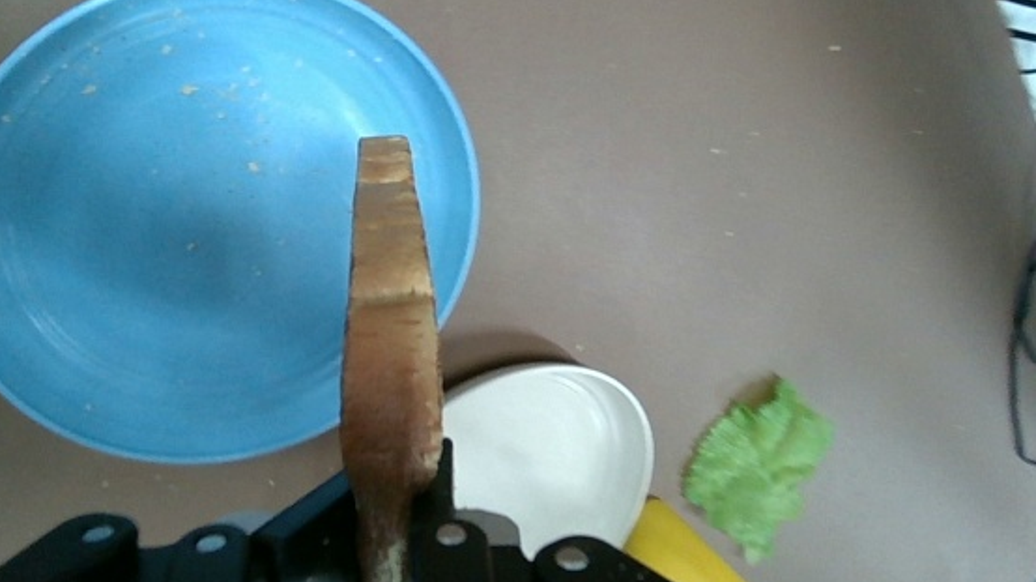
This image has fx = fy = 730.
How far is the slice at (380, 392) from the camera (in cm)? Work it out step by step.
Actual size ≈ 1.7 cm
Edges: (343, 392), (442, 392)
Apparent size = 442 - 343 = 99 px
Distance from the camera = focal length · actual size / apparent size = 730 · 1.7 / 99 = 12.5 cm
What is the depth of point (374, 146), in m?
0.19
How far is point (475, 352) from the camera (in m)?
0.39
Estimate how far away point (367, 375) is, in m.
0.13
